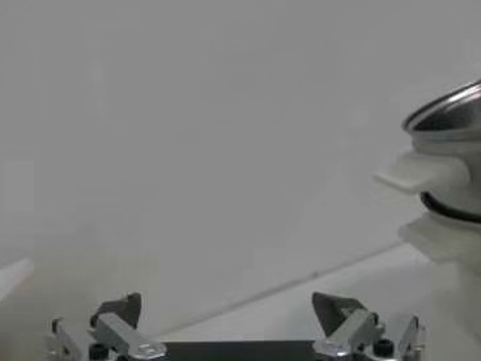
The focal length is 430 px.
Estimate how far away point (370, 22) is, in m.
0.618
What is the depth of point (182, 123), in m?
0.647
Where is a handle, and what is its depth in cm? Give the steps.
Pixel: (420, 173)
Endpoints: (377, 172), (468, 172)
Apparent size = 468 − 377 = 91 px
Physical size ≈ 7.3 cm
Distance = focal length × physical size / apparent size = 430 × 7.3 / 91 = 34.5 cm
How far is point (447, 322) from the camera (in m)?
0.447
